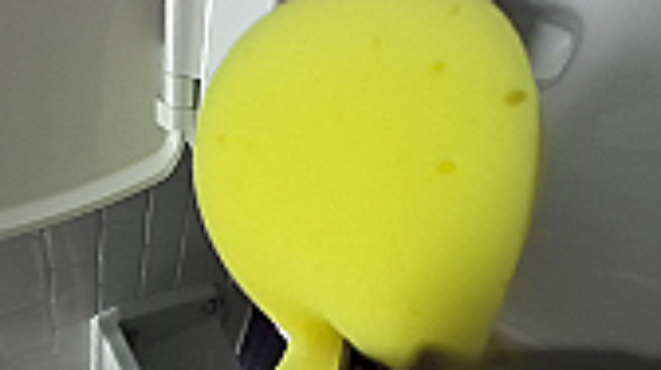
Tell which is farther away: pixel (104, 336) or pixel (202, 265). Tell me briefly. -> Pixel (202, 265) is the farther one.
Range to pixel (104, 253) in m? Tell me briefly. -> 0.672m, roughly.
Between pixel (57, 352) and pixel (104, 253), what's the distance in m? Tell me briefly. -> Estimated: 0.263m.
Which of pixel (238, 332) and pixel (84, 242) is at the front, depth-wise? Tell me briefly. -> That would be pixel (84, 242).
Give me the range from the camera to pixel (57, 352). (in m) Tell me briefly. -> It's 0.724m away.
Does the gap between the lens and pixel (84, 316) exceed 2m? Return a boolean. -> false
